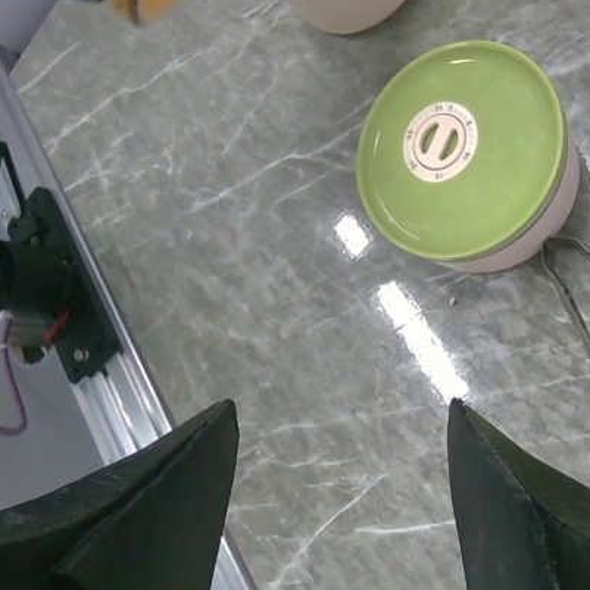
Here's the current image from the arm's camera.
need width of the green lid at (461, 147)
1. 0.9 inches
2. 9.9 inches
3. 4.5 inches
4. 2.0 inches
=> 3.
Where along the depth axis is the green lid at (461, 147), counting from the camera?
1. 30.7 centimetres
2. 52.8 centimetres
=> 1.
